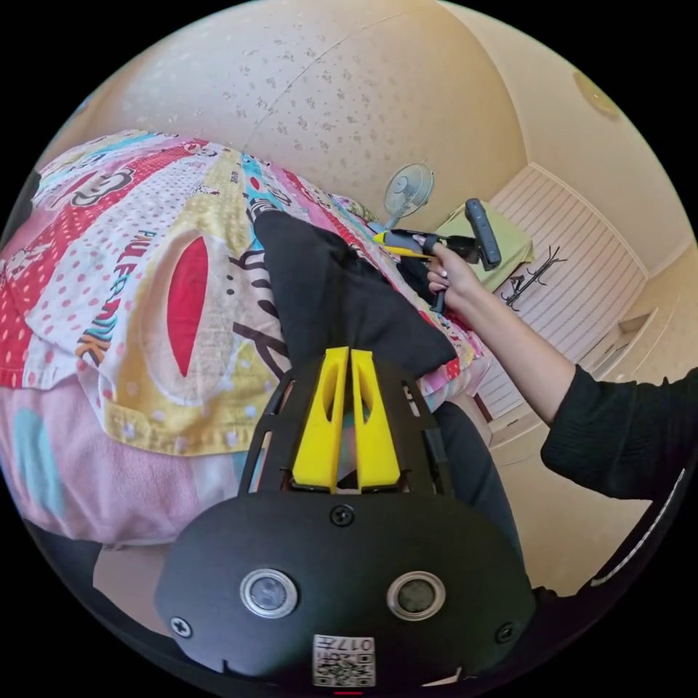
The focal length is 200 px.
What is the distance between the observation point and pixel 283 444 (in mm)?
69

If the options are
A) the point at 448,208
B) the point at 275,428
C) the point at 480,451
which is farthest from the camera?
the point at 448,208

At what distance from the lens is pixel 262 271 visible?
21.5 cm

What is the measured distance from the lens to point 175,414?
8.3 cm

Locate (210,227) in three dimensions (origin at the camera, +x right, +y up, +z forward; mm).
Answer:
(-181, 165, 198)

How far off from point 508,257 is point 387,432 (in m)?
2.440

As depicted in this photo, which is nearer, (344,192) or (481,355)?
(481,355)

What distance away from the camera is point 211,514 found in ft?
0.134

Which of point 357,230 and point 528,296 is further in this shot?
point 528,296

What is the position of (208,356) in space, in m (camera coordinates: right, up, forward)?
(-0.091, 0.000, 0.112)

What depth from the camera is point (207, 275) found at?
0.148 m

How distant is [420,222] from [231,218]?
2.310m

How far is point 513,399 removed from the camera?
2.069m

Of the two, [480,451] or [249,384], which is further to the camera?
[480,451]

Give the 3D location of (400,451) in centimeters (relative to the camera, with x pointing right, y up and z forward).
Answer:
(1.8, -3.5, 6.9)

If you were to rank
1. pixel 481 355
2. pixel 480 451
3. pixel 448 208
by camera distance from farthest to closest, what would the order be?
pixel 448 208
pixel 481 355
pixel 480 451

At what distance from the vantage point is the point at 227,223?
0.755ft

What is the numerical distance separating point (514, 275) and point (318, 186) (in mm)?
2077

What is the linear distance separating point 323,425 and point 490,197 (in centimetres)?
333.4

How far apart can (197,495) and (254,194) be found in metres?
0.575

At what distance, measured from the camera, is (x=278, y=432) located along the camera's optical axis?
0.241ft

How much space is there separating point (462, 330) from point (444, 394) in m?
0.616

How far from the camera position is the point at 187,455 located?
0.082 metres
